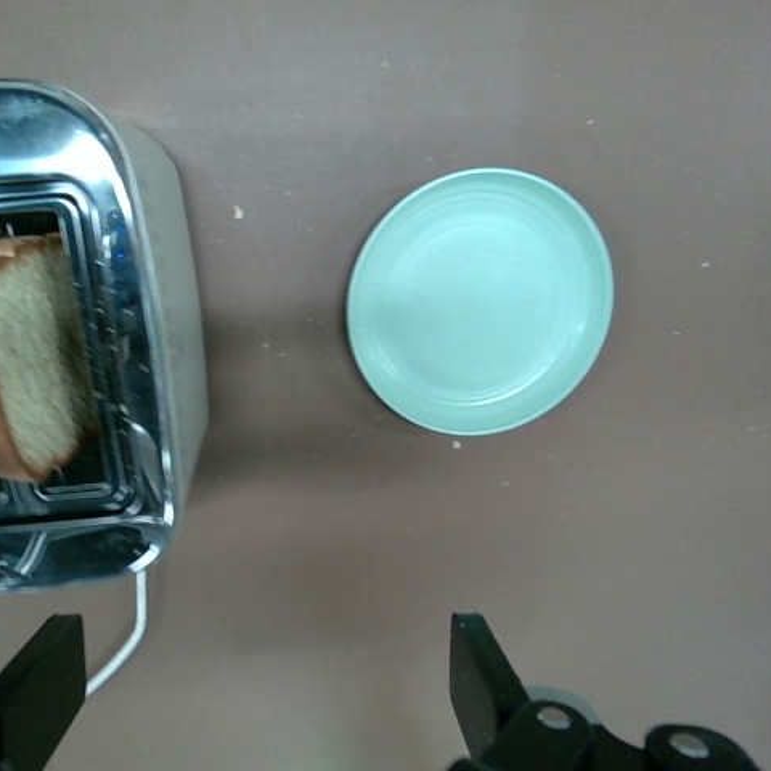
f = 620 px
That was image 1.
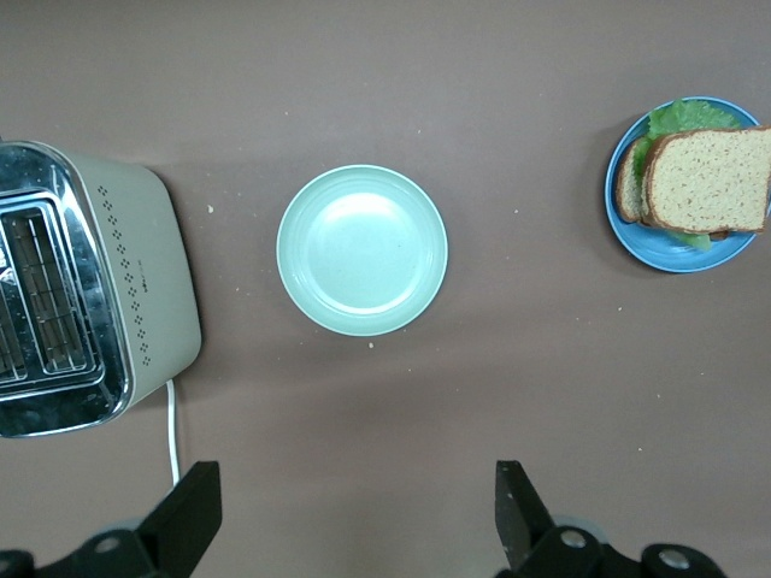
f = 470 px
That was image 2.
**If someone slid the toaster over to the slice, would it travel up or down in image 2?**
Up

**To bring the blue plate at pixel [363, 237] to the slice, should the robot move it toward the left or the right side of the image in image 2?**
Right

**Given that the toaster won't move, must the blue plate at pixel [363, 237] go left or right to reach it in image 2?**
Left

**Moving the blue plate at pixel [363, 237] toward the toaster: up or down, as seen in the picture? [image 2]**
Down

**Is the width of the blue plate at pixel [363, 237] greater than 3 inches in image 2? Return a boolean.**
True

